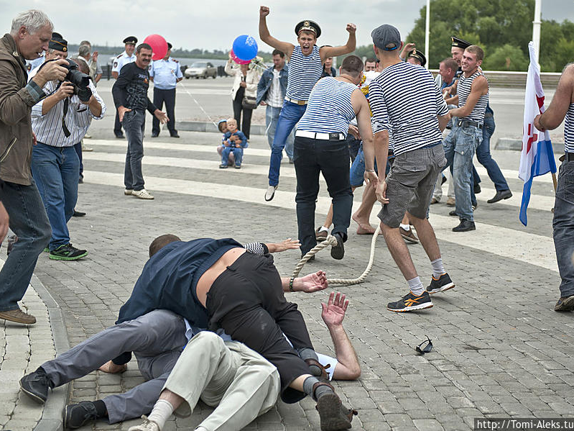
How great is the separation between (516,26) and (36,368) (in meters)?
82.6

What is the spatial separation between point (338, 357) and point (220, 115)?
733 inches

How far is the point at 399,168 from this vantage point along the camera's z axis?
19.3 ft

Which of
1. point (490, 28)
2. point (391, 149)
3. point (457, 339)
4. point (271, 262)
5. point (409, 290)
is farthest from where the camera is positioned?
point (490, 28)

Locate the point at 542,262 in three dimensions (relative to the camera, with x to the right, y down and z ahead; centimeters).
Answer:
(254, 46, 721)

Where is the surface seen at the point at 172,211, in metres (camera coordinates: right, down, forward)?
(-1.49, -0.05, 9.51)

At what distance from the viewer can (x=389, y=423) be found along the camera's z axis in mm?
3736

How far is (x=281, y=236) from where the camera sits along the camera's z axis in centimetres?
813

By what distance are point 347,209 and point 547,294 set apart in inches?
80.0

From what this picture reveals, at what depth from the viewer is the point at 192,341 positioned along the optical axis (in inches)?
138

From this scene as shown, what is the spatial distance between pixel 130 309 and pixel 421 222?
9.32ft

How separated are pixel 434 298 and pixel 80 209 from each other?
17.7 ft

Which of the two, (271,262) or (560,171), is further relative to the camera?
(560,171)

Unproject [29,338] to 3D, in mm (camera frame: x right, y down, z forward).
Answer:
(-1625, 776, 4603)

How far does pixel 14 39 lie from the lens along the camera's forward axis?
15.9 ft

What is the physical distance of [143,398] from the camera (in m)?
3.70

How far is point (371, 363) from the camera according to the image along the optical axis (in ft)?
15.0

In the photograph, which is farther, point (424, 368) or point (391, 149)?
point (391, 149)

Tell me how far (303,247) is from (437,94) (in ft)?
6.94

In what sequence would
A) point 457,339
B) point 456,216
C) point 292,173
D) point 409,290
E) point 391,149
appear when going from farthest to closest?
point 292,173
point 456,216
point 391,149
point 409,290
point 457,339

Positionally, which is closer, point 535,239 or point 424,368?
point 424,368

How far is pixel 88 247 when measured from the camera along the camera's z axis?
25.0ft

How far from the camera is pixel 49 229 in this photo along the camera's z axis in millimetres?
5064
